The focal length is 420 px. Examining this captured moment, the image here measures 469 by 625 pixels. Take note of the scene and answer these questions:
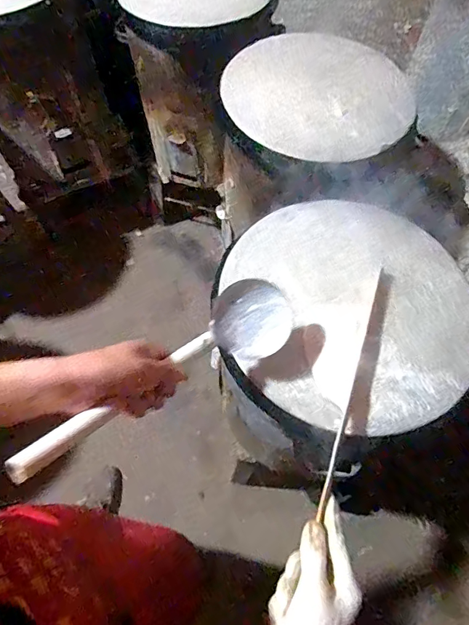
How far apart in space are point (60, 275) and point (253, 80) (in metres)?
1.069

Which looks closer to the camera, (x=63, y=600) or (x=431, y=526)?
(x=63, y=600)

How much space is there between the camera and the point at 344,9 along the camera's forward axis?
1.354m

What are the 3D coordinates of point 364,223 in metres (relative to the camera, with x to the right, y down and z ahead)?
(0.207, -0.143, 0.671)

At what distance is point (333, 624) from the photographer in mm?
381

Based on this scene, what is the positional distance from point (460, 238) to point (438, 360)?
24.07 inches

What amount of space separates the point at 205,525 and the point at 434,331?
918 millimetres

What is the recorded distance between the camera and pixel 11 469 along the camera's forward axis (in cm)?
32.6

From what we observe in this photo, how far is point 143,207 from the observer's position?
1524 millimetres

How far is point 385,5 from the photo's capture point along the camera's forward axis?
51.11 inches

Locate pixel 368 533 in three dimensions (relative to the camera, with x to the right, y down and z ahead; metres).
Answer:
(0.375, 0.617, 1.208)

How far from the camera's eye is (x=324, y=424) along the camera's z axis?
530 millimetres

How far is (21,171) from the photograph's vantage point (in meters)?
1.291

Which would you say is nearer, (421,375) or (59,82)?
(421,375)

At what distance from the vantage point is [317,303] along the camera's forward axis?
594 mm

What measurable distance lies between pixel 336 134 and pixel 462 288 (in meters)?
0.347

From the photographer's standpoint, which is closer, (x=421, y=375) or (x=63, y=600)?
(x=63, y=600)

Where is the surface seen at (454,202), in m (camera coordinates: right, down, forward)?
(0.545, -0.274, 1.037)

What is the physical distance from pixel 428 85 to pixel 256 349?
37.51 inches

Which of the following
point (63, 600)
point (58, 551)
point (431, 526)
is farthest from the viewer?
point (431, 526)

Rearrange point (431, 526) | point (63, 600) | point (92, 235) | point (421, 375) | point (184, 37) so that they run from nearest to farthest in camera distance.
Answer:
point (63, 600), point (421, 375), point (184, 37), point (431, 526), point (92, 235)

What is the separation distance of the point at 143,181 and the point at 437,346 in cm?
117.2

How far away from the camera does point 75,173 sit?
4.329 ft
